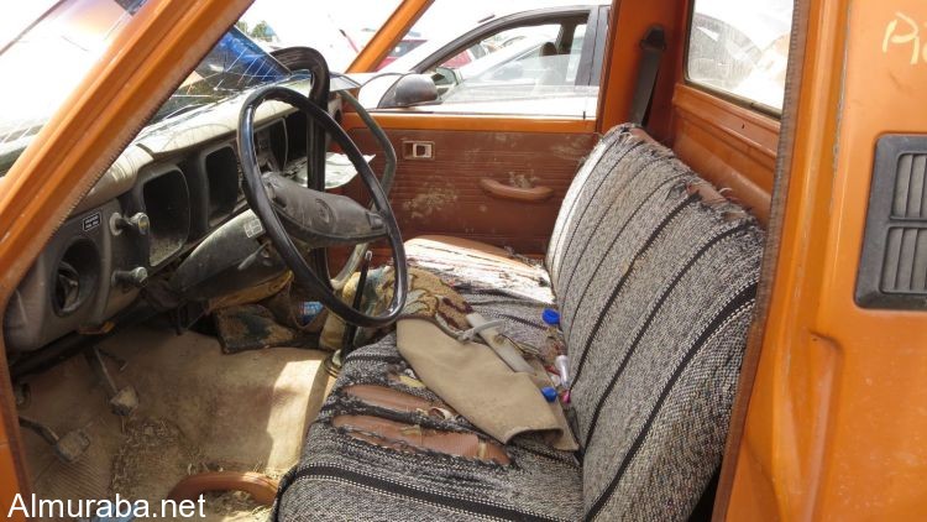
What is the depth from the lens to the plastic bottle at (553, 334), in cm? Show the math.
Edge pixels: (549, 307), (555, 359)
True span across the view ≈ 15.8 cm
Apparent span = sqrt((555 - 549)^2 + (359 - 307)^2) = 52 px
Focal length ≈ 740 px
Distance = focal length * true span / apparent span = 740 * 15.8 / 52 = 224.8 cm
